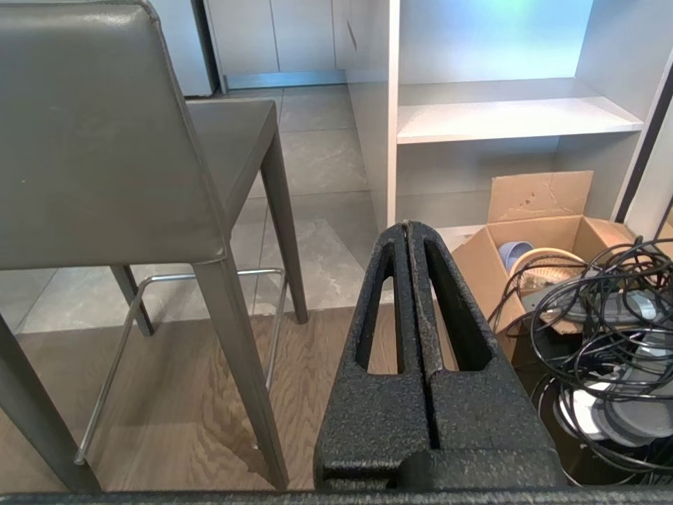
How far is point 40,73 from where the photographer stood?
40.1 centimetres

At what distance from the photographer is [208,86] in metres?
2.51

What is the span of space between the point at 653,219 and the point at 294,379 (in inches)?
34.63

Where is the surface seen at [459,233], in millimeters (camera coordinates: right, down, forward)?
(347, -51, 1249)

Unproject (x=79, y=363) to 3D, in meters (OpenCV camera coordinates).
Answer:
(-0.605, 0.264, 1.121)

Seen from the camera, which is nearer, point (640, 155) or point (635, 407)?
point (635, 407)

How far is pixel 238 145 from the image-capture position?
0.62 meters

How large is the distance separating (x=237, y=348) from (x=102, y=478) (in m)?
0.52

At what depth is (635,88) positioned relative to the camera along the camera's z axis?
951 mm

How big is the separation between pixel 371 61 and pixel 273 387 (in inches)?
31.70

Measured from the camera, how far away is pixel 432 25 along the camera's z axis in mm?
1117

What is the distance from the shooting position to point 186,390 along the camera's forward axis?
103.4 cm

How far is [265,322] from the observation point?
117.8 centimetres

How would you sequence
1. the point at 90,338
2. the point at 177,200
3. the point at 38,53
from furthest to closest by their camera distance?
the point at 90,338 → the point at 177,200 → the point at 38,53

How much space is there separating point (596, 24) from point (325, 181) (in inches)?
39.41

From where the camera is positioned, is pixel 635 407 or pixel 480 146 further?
pixel 480 146

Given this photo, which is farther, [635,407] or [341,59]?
[341,59]

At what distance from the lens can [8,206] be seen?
18.91 inches

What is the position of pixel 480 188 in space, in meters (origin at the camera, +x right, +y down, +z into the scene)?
(0.457, -0.202, 1.400)

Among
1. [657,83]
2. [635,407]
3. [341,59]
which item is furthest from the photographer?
[341,59]

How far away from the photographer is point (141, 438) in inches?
37.43

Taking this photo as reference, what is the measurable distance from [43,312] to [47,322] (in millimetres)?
48

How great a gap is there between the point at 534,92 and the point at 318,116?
1302mm
